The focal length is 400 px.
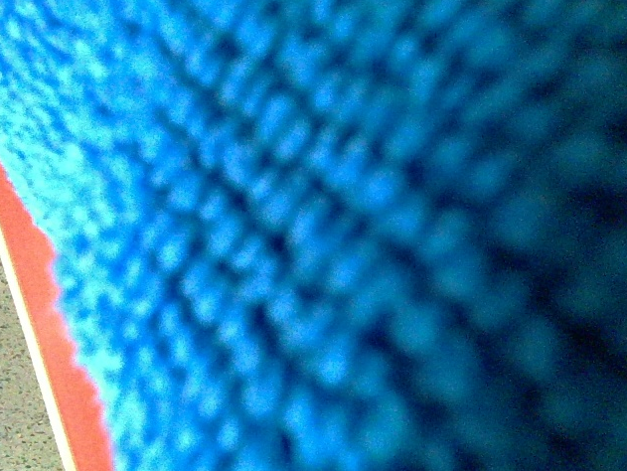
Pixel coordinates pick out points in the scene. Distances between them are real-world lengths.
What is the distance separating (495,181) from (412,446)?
0.047ft

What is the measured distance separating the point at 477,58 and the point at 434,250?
0.011m

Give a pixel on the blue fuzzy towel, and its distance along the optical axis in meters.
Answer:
[325, 225], 0.023 meters

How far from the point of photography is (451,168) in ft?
0.072

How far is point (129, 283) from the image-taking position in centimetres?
2.5

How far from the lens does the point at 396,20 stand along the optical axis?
22 millimetres

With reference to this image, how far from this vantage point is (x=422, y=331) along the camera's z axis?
2.0cm

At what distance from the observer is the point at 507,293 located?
0.020 metres

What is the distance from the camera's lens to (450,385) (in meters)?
0.019

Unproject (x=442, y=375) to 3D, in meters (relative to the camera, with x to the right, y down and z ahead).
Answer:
(0.006, 0.007, 0.019)

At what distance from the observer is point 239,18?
0.89 inches

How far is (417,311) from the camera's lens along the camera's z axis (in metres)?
0.020

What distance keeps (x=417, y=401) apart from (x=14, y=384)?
0.312 meters

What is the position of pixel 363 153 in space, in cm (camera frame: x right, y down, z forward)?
(0.3, -0.5, 2.3)

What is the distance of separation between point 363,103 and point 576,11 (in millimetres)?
12

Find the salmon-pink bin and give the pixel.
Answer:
[52,333]
